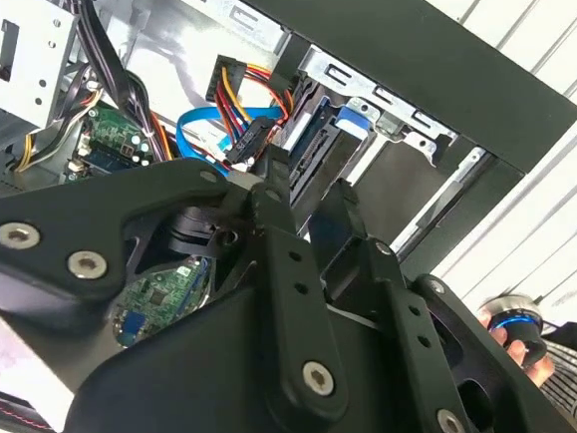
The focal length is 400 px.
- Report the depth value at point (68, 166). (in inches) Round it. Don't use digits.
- Fifteen inches
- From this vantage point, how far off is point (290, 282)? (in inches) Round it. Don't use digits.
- Three inches
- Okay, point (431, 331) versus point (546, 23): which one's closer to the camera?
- Point (431, 331)
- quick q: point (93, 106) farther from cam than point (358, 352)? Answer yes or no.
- Yes
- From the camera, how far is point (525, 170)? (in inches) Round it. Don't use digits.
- Seven inches
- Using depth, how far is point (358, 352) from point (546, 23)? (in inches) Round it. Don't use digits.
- Fourteen inches
